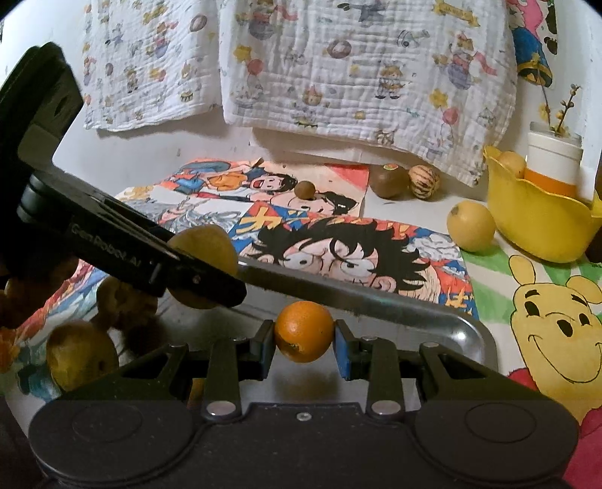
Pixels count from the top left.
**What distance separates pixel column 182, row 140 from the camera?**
20.9 inches

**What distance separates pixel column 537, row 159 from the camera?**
9.3 inches

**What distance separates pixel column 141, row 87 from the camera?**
18.3 inches

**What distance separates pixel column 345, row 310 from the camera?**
8.5 inches

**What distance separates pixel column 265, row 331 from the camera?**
4.7 inches

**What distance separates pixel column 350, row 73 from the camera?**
13.8 inches

